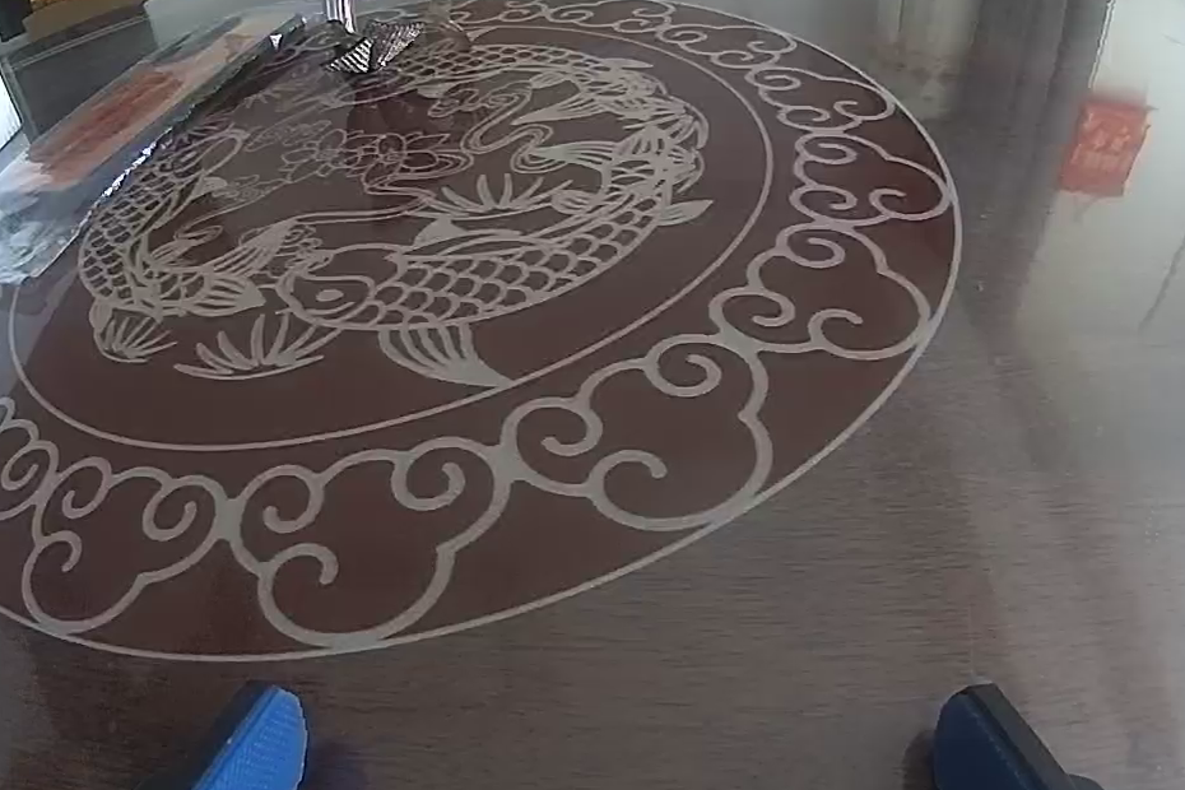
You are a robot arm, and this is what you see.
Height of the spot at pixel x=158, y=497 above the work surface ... 0 cm
